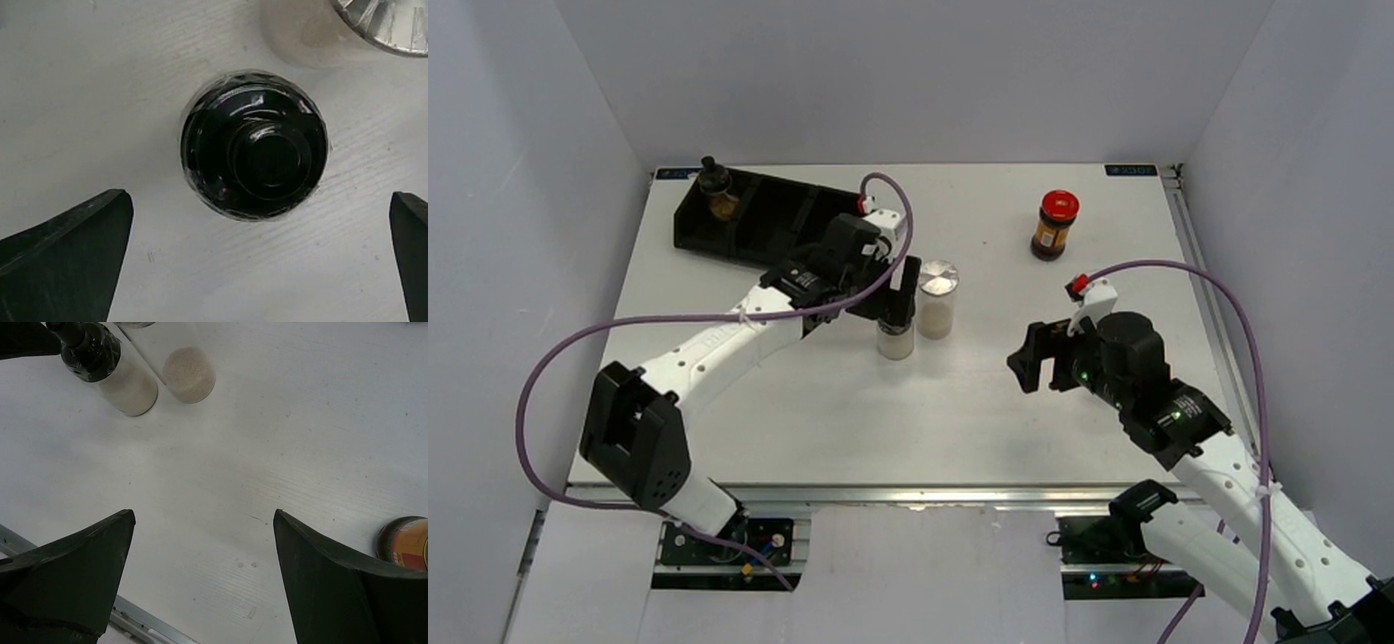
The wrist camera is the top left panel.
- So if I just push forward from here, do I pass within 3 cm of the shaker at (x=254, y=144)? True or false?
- True
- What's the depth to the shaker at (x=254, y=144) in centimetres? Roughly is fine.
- Roughly 15 cm.
